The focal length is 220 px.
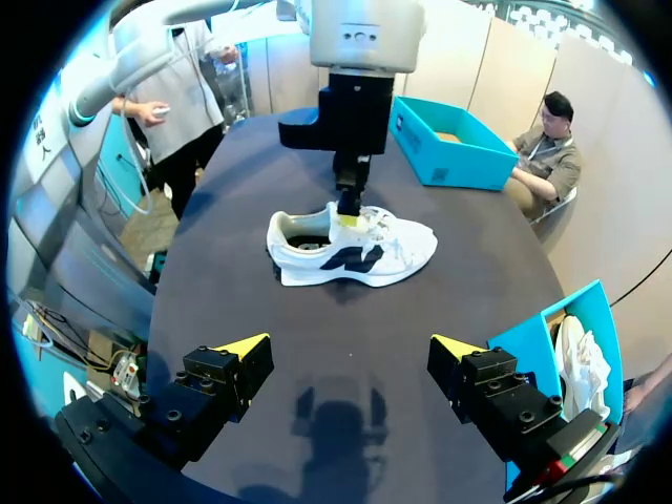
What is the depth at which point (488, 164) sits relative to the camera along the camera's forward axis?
0.48m

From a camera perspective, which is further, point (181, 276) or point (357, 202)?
point (181, 276)

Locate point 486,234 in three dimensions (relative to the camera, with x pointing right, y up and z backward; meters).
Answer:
(0.329, 0.057, -0.463)

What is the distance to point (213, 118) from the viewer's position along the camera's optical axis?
2.370 feet

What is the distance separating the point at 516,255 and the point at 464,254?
167mm

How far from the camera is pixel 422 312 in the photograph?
356 mm

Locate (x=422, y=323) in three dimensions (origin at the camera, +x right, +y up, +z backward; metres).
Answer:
(0.120, -0.110, -0.344)

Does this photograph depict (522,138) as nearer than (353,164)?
No

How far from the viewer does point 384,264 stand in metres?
0.36

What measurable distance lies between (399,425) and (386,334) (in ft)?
0.49

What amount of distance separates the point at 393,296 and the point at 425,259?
8.8cm

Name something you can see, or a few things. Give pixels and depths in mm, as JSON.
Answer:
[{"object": "shoe", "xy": [352, 249], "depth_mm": 324}]

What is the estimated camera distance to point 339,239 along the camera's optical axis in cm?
30.6

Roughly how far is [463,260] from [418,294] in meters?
0.14

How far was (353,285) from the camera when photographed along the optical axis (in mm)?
378

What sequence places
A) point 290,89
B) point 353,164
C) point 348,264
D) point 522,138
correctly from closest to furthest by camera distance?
point 353,164, point 348,264, point 522,138, point 290,89

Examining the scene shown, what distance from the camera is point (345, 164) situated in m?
0.20

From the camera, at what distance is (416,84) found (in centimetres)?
165.0
